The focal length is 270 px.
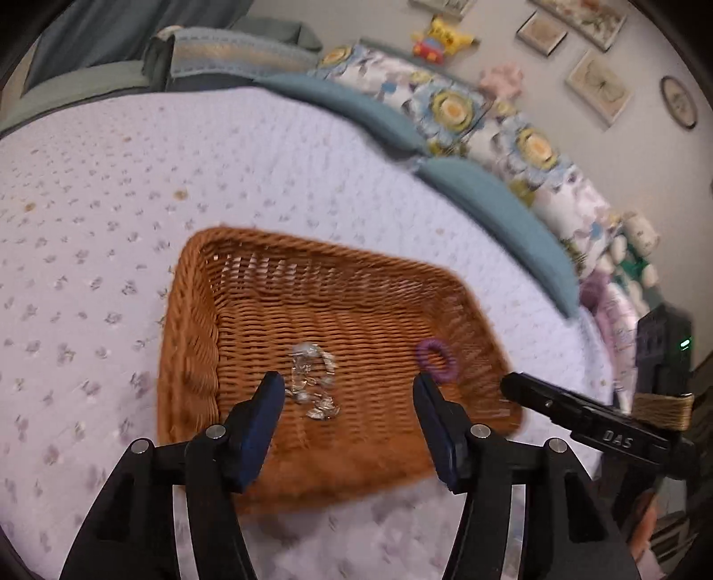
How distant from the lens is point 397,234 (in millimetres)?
468

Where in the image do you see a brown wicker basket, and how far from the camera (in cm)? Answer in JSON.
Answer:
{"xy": [191, 339], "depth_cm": 13.5}

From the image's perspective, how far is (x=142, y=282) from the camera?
0.185 metres

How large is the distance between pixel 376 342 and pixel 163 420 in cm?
19.6

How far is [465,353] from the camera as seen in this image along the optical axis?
27.7 centimetres

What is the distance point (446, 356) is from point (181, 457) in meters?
0.262

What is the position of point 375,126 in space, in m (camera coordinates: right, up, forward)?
(0.069, 0.499, 0.649)

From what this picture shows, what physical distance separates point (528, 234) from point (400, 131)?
451 millimetres

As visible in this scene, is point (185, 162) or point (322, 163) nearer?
point (185, 162)

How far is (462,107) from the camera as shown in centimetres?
73.8

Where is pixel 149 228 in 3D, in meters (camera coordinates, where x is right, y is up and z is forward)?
(-0.207, 0.079, 0.220)

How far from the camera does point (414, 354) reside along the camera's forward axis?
0.266 metres

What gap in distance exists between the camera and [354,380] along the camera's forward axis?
219mm

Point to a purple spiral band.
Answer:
(437,359)

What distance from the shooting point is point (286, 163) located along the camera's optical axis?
0.432m

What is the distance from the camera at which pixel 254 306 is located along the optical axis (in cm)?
22.1

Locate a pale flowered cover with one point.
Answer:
[111, 188]

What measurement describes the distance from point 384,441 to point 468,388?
12.2 centimetres

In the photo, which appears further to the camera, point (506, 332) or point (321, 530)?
point (506, 332)

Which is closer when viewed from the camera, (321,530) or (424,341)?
(321,530)
